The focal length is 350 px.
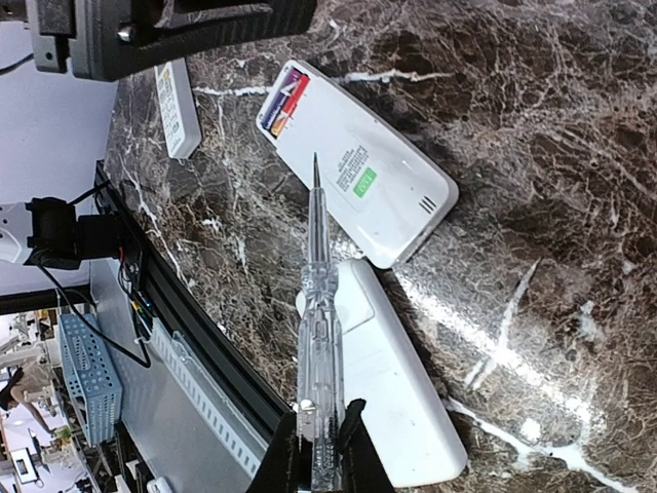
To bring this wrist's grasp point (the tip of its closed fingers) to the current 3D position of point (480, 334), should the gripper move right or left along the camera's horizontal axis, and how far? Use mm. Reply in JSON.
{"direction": "right", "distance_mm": 77}

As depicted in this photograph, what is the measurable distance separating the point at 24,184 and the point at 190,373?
0.481 meters

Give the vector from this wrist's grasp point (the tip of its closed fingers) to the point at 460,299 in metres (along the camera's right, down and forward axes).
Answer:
(0.067, -0.027, 0.065)

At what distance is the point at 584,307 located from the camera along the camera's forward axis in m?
0.119

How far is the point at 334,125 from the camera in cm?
17.8

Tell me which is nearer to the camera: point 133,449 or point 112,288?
point 112,288

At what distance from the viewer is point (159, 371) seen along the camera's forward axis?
408 mm

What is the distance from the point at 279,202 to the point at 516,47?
17.1 cm

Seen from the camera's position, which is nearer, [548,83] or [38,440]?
[548,83]

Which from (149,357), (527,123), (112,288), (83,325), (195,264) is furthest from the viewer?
(83,325)

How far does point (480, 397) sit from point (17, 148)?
701mm

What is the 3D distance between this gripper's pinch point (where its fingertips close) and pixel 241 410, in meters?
0.230

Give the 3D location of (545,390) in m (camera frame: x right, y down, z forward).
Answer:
(0.105, 0.066, 0.130)

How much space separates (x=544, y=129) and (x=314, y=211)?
0.105 m

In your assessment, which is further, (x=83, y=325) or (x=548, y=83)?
(x=83, y=325)

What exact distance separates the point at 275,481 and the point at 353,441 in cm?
2.1

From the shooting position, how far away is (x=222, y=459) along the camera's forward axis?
12.84 inches

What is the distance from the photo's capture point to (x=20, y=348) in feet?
2.898

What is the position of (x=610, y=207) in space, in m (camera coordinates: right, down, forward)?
(0.119, -0.016, 0.109)

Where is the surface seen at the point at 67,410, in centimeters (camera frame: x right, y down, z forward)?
(-231.8, 150.2, 242.7)

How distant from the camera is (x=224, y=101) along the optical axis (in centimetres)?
26.9

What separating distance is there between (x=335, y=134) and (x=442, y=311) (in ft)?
0.348

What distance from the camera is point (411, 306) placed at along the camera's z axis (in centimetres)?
17.6

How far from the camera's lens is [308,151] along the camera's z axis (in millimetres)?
193

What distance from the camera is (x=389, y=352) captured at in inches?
6.52

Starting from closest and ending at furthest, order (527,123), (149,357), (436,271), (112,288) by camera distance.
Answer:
1. (527,123)
2. (436,271)
3. (149,357)
4. (112,288)

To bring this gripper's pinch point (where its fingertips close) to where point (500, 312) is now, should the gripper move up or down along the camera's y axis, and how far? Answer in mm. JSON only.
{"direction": "up", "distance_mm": 22}
